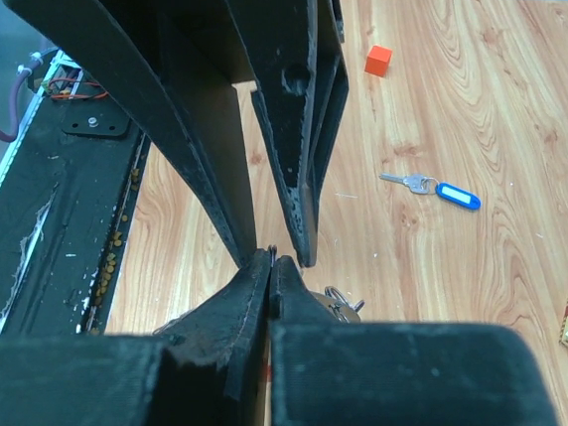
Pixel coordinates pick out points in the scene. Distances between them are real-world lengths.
Distance of point 508,64 relative to point 497,5? No need to be exact. Approximately 135 millimeters.
Point 85,278: less than 300 millimeters from camera? (yes/no) No.
Order point 392,78 and point 532,258 by distance to the camera: which is closest? Point 532,258.
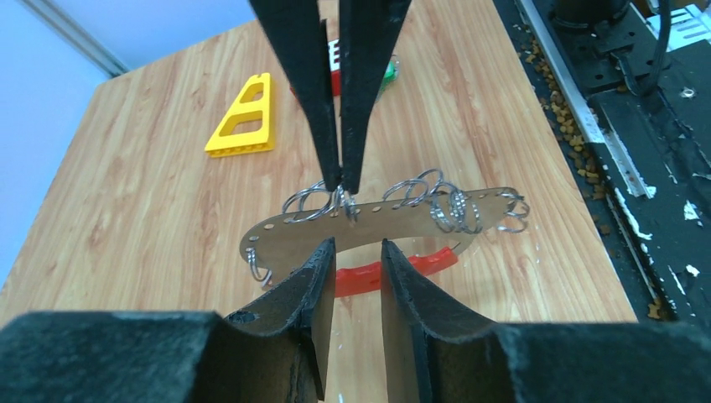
Distance of point 437,18 relative to point 442,36? No need to be exact. Approximately 37 millimeters.
Point 575,122: less than 500 millimeters from camera? (yes/no) Yes.
Order point 410,211 and point 155,187 by distance to the camera: which is closest? Point 410,211.
